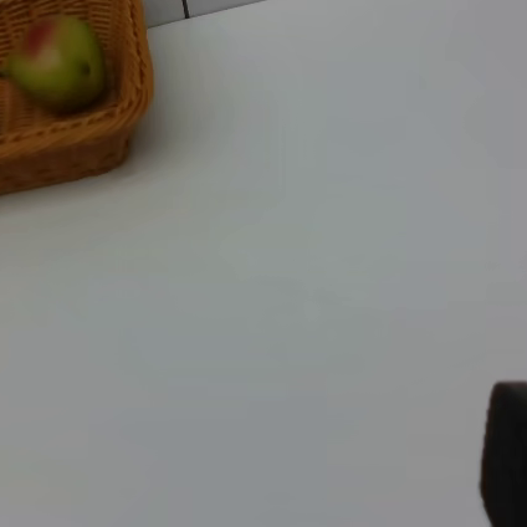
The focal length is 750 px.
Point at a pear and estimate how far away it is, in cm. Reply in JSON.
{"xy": [56, 64], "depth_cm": 54.7}
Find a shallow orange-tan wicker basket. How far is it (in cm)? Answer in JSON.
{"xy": [31, 148], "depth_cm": 49.4}
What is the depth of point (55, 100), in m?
0.563
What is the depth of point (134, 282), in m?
0.482
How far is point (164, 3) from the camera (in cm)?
64.5
